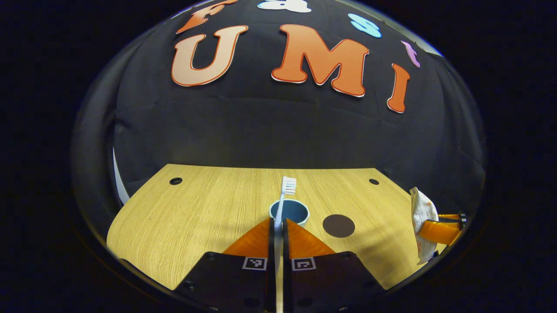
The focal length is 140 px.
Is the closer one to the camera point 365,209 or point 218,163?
point 365,209

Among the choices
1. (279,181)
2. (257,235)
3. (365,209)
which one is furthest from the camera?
(279,181)

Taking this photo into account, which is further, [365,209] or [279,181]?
[279,181]

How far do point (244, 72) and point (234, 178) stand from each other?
45.7cm

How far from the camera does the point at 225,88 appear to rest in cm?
40.6

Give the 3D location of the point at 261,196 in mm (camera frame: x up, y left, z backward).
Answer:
(-143, 54, -451)

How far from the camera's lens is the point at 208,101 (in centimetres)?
42.6

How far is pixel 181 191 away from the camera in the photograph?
409mm

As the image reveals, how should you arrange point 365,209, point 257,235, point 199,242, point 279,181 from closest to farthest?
point 257,235 < point 199,242 < point 365,209 < point 279,181

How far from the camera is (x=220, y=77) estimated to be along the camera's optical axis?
1.244 feet

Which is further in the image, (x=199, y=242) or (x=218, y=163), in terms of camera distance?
(x=218, y=163)

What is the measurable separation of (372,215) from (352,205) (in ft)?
0.30

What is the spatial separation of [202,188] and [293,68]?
587 mm

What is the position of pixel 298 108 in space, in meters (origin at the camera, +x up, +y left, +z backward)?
(0.213, -0.078, -0.482)

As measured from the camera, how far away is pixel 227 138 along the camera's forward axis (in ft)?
1.71

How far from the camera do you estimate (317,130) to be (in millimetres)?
545

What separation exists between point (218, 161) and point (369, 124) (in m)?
0.72

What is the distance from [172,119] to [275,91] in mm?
436

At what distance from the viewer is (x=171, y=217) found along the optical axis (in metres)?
0.29

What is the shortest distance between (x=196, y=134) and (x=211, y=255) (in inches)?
21.73

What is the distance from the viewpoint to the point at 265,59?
359 millimetres

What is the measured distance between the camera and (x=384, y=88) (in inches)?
16.44

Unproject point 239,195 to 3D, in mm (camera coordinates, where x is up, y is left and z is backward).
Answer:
(-140, 128, -442)
